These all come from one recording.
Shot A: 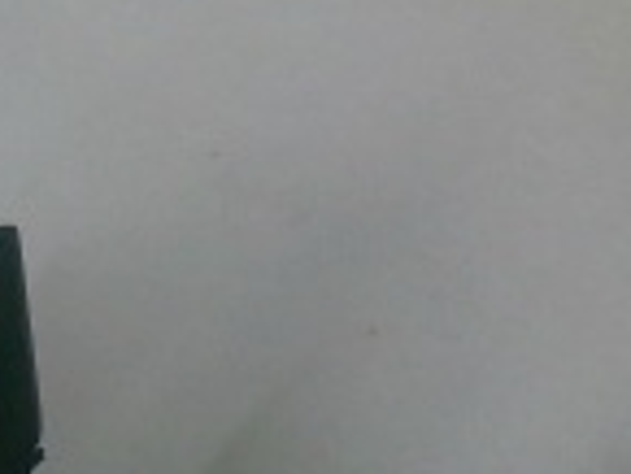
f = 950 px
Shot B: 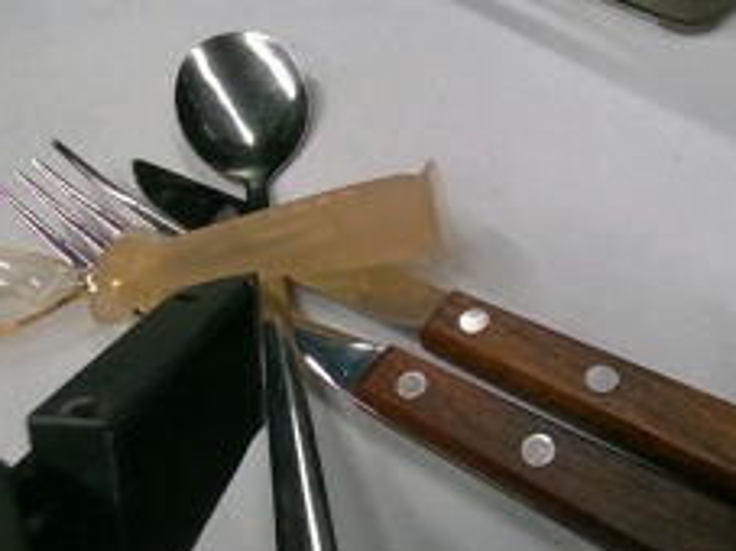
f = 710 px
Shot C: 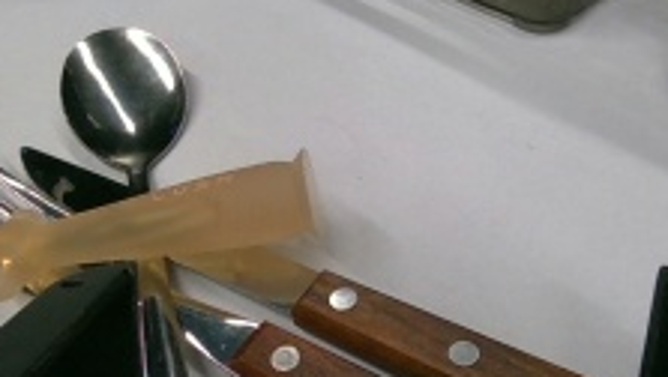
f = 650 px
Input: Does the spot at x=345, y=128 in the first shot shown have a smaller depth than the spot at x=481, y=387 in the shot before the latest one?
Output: No
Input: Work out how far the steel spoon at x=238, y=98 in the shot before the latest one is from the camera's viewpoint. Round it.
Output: Around 20 cm
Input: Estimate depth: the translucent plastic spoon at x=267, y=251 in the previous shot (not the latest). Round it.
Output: Around 15 cm
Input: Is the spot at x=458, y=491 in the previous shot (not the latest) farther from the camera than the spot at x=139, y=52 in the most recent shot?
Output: No
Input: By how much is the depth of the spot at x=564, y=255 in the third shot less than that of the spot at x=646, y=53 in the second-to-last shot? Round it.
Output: 4 cm
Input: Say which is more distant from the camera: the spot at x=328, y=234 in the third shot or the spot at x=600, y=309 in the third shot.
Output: The spot at x=328, y=234 in the third shot
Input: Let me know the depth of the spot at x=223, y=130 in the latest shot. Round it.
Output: Around 19 cm
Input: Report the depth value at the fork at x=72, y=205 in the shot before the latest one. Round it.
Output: Around 20 cm
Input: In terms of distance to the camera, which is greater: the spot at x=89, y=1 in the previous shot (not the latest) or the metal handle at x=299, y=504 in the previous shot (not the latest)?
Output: The spot at x=89, y=1 in the previous shot (not the latest)
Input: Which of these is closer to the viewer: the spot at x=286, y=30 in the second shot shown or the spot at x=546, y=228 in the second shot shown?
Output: The spot at x=546, y=228 in the second shot shown
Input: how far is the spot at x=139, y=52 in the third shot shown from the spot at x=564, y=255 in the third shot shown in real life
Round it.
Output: Around 14 cm
